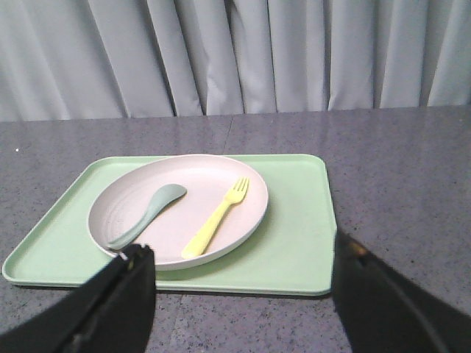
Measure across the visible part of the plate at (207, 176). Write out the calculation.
Actual size ≈ 22.0 cm
Edges: (92, 238), (266, 186)
Size in pixels = √((266 - 92)² + (238 - 186)²) = 182 px
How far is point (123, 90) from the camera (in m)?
0.766
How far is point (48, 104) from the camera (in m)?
0.821
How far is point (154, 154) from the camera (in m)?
0.648
